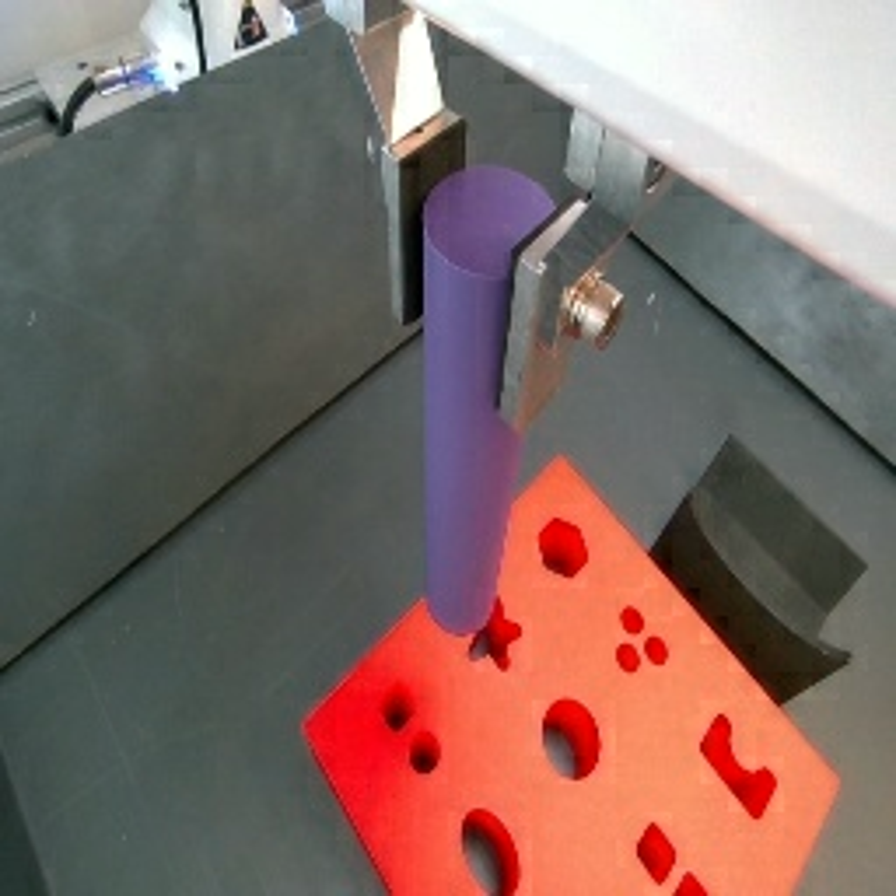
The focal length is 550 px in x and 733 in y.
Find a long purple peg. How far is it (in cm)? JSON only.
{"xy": [467, 460], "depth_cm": 17.3}
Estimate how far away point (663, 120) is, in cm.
6.9
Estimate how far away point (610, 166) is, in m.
0.111
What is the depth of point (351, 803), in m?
0.299
